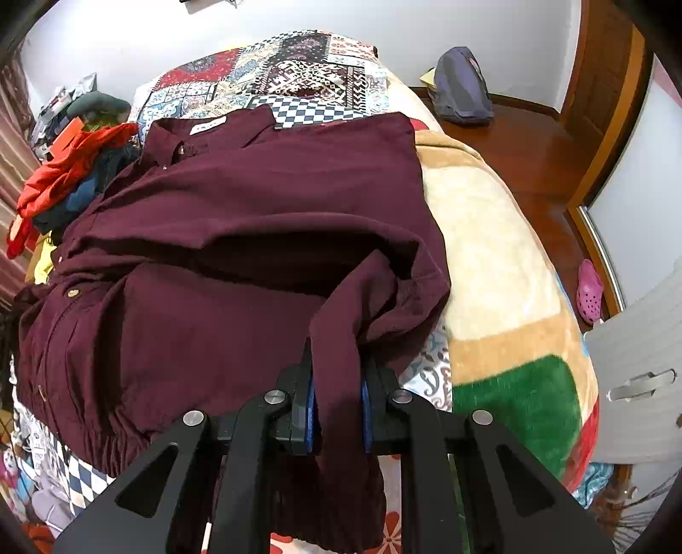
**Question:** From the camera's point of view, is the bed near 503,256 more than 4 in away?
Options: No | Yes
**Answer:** Yes

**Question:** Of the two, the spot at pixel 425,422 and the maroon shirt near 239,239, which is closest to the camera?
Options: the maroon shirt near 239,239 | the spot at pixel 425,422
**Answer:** the spot at pixel 425,422

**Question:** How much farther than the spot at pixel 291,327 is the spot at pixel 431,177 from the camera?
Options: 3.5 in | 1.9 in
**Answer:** 3.5 in

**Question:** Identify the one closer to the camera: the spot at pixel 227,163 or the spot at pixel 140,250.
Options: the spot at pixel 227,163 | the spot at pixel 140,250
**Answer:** the spot at pixel 140,250

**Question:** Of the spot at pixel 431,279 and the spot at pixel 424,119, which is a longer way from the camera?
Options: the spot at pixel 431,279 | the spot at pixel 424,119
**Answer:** the spot at pixel 424,119

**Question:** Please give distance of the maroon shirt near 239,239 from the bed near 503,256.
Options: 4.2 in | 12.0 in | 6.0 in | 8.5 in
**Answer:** 8.5 in

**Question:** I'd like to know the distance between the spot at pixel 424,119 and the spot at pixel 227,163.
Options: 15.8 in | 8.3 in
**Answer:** 15.8 in

